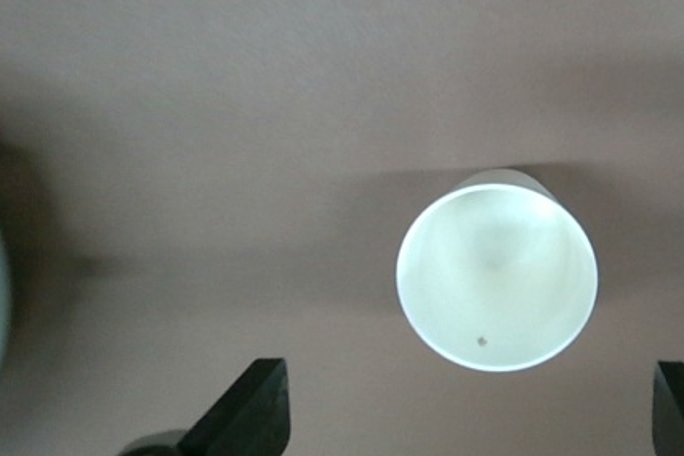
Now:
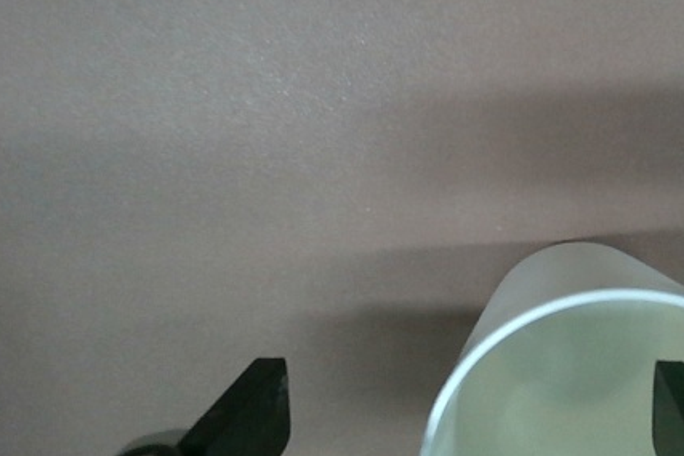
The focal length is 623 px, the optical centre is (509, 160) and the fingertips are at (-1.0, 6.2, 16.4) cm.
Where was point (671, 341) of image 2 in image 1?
[547, 235]
